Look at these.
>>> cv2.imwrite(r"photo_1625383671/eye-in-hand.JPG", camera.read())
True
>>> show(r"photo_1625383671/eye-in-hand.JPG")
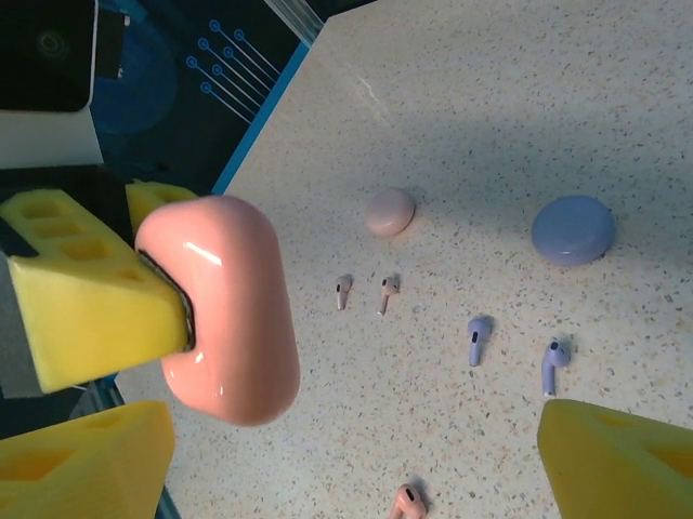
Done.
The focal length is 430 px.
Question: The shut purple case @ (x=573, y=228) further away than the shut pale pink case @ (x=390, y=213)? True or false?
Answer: False.

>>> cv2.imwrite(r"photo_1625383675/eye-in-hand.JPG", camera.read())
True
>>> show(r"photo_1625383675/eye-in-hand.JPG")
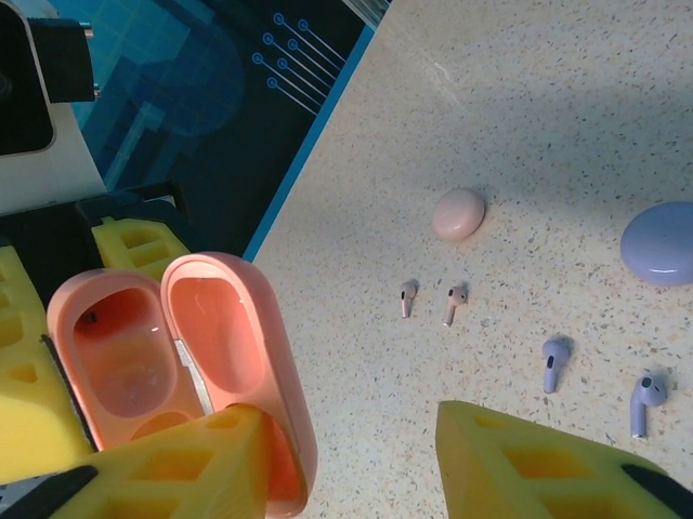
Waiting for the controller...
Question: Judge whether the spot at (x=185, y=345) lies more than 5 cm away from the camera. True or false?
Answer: True.

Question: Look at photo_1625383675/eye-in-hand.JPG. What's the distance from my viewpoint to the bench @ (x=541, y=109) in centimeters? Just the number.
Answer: 36.3

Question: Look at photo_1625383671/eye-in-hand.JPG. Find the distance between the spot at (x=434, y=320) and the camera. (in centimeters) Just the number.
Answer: 32.9

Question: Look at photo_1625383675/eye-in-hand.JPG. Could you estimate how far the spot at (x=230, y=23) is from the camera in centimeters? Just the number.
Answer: 66.1

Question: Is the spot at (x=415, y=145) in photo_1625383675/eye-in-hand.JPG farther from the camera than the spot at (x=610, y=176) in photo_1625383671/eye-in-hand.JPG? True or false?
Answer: True.

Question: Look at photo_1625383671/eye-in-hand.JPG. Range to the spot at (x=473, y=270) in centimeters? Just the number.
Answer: 32.6

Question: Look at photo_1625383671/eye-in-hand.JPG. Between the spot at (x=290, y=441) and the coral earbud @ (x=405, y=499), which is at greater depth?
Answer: spot at (x=290, y=441)

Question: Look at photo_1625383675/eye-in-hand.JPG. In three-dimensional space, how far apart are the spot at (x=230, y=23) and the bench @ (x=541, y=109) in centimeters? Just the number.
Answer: 52.3

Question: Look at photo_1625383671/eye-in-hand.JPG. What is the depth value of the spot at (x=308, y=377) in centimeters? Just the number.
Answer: 38.8

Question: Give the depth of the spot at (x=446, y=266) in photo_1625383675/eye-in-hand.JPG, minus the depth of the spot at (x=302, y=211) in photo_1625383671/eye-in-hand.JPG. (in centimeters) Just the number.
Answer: -14.5

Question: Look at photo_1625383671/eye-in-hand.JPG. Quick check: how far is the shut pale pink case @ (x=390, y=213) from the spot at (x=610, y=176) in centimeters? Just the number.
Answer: 17.3

